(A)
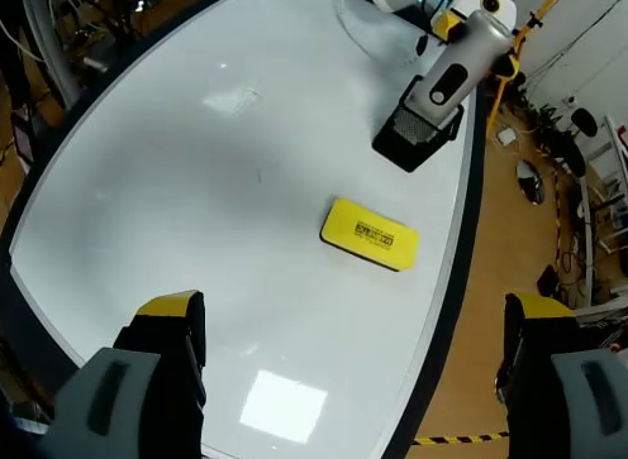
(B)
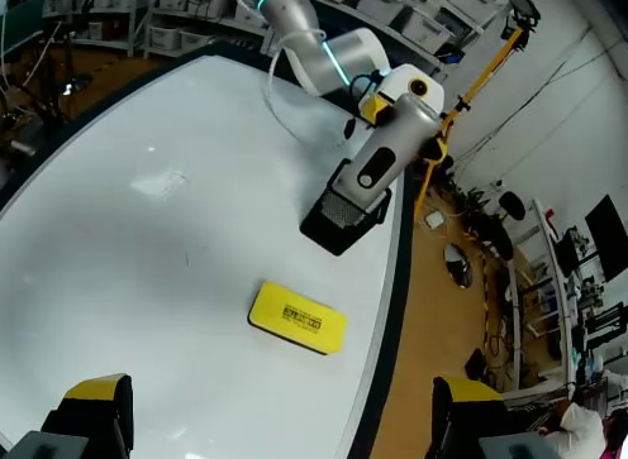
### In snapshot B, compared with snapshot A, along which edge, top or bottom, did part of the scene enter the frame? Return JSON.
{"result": "top"}

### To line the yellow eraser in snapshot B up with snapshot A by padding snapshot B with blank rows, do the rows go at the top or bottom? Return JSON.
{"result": "bottom"}

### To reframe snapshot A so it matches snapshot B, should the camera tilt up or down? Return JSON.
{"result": "up"}

